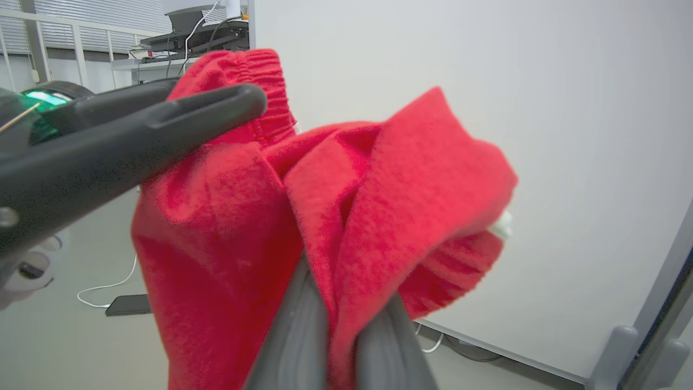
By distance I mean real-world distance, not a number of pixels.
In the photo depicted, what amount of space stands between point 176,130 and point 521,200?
24.14 inches

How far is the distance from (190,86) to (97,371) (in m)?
0.901

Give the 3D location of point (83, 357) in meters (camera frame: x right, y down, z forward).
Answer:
(-0.684, 0.428, 0.654)

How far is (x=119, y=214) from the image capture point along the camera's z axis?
145.0 cm

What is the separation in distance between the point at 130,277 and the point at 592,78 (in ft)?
4.641

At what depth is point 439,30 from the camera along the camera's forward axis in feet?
1.696

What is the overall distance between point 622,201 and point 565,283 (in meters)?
0.193

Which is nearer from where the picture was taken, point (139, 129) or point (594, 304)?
point (139, 129)

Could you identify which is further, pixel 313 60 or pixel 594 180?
pixel 313 60

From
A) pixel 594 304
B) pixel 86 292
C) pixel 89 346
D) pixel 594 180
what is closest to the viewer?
pixel 594 180

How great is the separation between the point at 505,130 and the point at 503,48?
0.149 metres

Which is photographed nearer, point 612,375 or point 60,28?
point 612,375

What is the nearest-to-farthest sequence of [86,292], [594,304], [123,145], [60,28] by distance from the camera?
[123,145] → [594,304] → [86,292] → [60,28]

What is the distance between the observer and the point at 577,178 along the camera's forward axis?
0.476 m

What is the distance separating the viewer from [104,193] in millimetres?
69

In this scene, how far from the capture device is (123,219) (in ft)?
4.602

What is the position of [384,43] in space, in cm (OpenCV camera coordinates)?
(8.9, -33.1, 57.6)

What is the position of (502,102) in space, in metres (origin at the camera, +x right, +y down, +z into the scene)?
(0.304, -0.176, 0.501)

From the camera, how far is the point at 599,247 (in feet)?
1.596

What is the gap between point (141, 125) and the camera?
71 millimetres

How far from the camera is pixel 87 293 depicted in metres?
0.869

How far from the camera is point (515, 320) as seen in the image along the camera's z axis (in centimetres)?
60.4

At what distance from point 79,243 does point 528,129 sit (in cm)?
173.4
